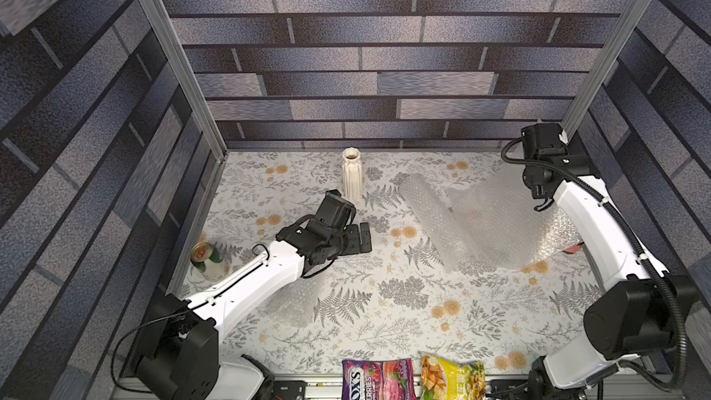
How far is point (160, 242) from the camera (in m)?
0.922
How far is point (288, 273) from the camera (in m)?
0.557
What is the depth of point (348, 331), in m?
0.850
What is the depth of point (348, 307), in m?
0.885
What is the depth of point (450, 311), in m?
0.884
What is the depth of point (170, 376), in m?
0.429
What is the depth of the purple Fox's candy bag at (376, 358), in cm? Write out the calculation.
Actual size ≈ 15.8 cm
Edge pixels: (342, 359), (411, 358)
Size in pixels = √((411 - 342)² + (359 - 358)²) = 69 px
Focal length ≈ 350 px
Depth = focal length × actual size / size in pixels = 350 × 15.8 / 69 = 80.1 cm
